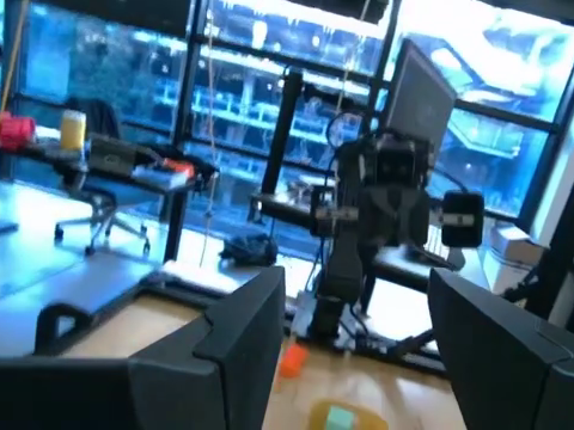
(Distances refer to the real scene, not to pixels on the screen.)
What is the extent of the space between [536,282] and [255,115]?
10.389ft

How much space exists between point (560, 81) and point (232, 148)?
2.884 metres

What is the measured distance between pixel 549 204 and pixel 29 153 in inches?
139.48

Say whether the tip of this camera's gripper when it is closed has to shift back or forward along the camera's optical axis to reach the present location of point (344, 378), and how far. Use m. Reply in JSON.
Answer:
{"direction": "forward", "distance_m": 0.552}

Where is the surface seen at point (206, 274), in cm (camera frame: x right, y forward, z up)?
(-18.5, 91.7, -13.8)

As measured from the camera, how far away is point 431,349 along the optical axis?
76.2 centimetres

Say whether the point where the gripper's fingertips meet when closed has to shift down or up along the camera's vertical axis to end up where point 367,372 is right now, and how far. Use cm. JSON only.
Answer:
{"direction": "down", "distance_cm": 26.6}

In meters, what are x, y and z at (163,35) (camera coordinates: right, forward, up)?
(-1.093, 3.555, 1.605)

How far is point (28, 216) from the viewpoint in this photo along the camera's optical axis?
3525 mm

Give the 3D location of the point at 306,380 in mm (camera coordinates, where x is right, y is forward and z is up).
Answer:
(34, 632, -273)

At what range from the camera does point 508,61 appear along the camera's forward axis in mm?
3083

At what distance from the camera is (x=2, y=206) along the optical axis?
3.600m

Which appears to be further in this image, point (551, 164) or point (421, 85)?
point (551, 164)

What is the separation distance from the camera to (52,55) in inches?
148.47

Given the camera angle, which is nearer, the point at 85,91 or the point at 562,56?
the point at 562,56

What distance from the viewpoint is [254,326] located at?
7.4 cm

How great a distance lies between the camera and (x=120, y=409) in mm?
37

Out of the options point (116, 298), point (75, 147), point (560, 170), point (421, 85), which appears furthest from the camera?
point (560, 170)

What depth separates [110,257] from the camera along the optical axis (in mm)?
3089

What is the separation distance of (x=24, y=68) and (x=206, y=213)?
2202 mm

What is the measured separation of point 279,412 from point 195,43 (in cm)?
357.0

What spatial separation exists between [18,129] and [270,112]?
1.872m

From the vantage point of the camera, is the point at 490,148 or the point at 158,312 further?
the point at 490,148

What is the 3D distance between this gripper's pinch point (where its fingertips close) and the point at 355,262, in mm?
606

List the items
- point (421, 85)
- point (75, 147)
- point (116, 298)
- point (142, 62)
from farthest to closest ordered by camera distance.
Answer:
point (142, 62) > point (75, 147) > point (421, 85) > point (116, 298)

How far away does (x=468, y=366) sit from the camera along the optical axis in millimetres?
78

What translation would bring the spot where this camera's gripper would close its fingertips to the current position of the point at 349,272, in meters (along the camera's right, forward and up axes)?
(0.097, 0.599, -0.087)
